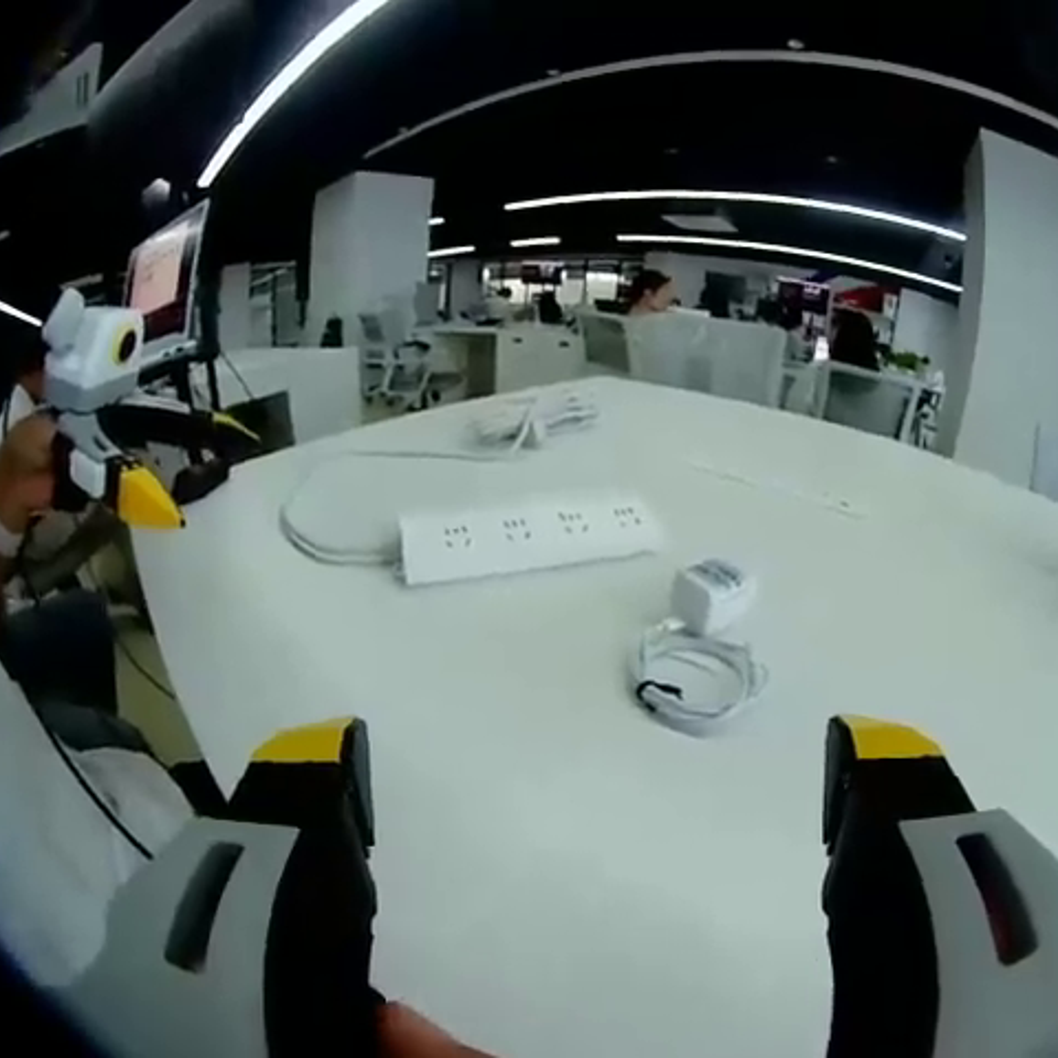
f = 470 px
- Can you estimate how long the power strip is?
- 0.203m.
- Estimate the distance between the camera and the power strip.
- 0.360m.
